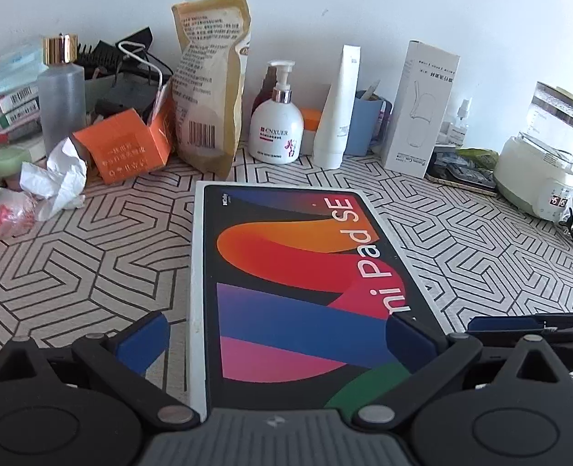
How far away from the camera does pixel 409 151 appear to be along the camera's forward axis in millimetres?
513

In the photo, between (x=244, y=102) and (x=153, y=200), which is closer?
(x=153, y=200)

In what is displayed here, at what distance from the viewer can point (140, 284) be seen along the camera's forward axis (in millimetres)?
254

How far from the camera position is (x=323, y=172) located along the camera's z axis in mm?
488

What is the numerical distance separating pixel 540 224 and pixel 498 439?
624 mm

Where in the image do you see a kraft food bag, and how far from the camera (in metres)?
(210, 80), 0.346 metres

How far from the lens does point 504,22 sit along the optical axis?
1.581ft

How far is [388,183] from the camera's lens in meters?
0.50

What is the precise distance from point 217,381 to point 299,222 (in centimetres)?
16.3

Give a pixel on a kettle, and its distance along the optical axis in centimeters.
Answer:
[545, 158], 45.9 centimeters

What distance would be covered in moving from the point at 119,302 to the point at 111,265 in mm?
46

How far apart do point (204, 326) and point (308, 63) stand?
47.9 centimetres

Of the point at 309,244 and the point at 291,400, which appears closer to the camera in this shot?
the point at 291,400

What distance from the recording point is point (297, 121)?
456 mm

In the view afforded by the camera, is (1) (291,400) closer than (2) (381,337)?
Yes

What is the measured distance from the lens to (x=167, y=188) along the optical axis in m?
0.38

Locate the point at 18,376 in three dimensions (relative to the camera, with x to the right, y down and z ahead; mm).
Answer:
(-72, 39, 65)

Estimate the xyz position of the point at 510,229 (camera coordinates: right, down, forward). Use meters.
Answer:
(0.350, -0.006, 0.452)

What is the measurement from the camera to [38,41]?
1.031 feet
